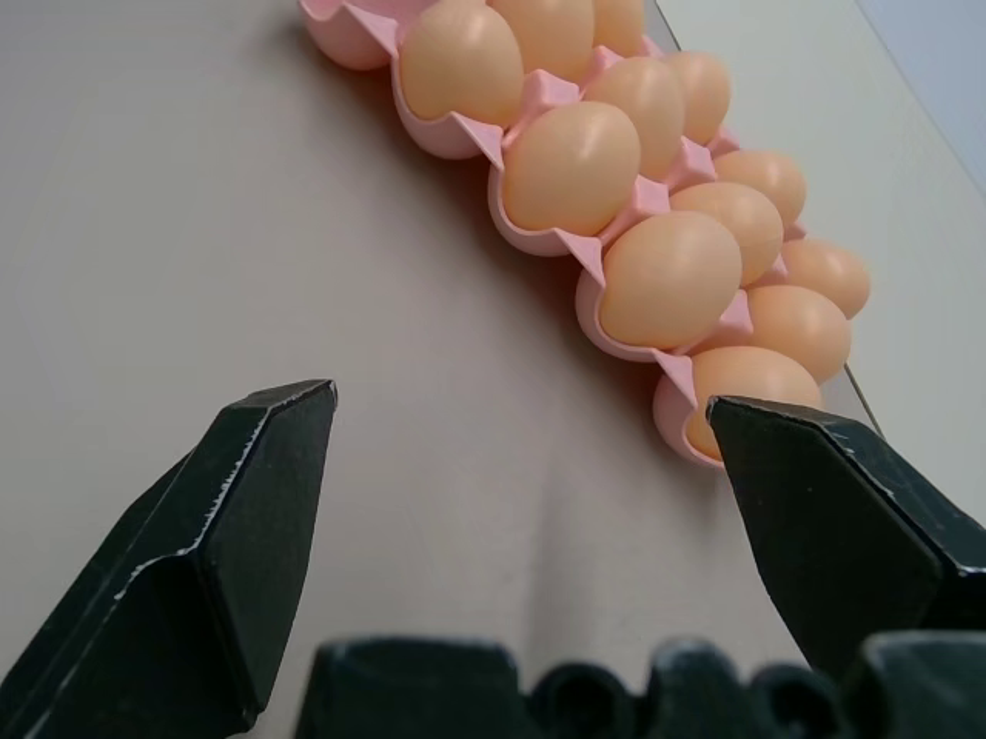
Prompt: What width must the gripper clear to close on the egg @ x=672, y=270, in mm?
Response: around 41 millimeters

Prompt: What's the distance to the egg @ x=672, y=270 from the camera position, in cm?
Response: around 17.4 centimeters

